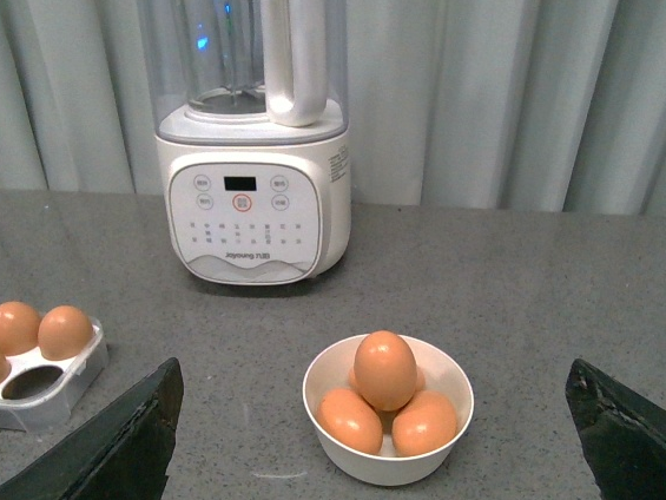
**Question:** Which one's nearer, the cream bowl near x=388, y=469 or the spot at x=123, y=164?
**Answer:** the cream bowl near x=388, y=469

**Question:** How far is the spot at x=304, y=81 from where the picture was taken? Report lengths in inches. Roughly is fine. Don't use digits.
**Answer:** seventeen inches

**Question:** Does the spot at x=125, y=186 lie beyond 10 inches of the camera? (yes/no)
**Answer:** yes

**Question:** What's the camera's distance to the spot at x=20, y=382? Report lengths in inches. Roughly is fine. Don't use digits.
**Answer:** fourteen inches

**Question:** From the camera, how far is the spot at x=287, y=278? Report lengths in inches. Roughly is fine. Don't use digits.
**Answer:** nineteen inches

